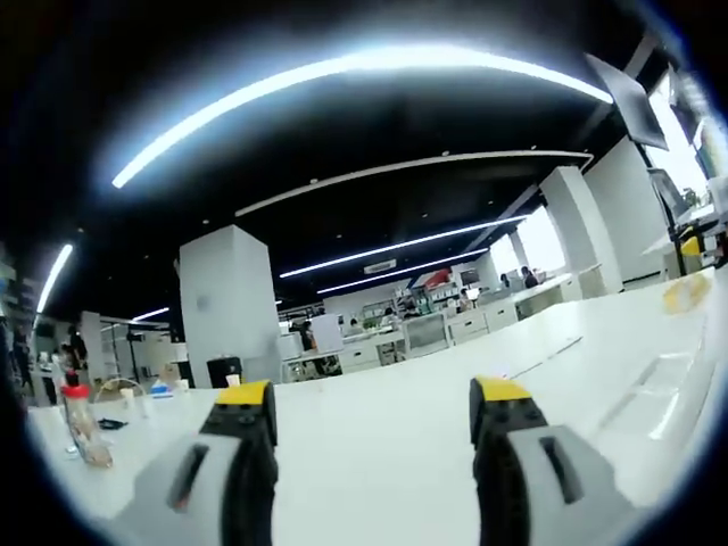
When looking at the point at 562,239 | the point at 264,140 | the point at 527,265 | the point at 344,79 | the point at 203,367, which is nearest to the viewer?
the point at 344,79

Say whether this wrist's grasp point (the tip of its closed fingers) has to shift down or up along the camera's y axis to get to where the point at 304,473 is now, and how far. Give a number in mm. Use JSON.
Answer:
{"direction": "down", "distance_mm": 254}

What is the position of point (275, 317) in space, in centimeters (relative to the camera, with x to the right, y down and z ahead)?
(-140.4, 68.8, 337.0)

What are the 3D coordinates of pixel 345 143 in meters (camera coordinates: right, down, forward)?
(-0.252, -1.341, 2.247)

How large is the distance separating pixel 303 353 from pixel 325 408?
2.199 metres

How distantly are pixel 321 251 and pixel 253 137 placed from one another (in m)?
2.978

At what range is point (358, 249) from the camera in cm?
495.3

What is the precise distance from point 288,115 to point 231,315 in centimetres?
226.0

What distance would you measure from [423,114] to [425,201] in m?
1.849

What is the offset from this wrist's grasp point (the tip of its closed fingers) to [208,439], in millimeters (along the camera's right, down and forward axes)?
(-50, 4, -74)

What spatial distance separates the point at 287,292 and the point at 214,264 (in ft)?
8.492

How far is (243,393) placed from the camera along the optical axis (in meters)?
0.086

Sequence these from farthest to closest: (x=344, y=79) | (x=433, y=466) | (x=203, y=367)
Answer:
(x=203, y=367) → (x=344, y=79) → (x=433, y=466)

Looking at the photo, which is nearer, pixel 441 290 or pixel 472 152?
pixel 472 152

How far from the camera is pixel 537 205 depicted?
443.2 centimetres

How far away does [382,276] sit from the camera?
5.024 meters

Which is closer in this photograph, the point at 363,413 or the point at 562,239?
the point at 363,413

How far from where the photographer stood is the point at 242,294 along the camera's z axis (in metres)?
2.642

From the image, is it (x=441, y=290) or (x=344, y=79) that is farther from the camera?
(x=441, y=290)

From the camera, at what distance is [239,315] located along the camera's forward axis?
2484 millimetres

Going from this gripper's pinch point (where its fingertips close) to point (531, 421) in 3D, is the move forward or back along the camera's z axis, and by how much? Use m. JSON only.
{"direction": "back", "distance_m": 0.069}

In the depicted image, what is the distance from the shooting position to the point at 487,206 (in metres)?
4.377

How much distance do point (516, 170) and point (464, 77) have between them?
90.78 inches

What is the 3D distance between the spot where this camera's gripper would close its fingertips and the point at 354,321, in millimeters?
4895

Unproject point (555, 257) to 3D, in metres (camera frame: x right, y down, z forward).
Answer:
(4.081, -0.317, 4.075)

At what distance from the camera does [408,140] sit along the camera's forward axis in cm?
238.1

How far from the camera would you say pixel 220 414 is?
66 millimetres
